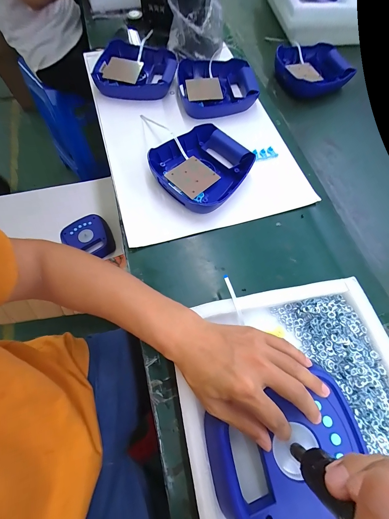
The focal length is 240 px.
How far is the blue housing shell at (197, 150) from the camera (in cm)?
47.7
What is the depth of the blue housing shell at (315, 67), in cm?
64.3
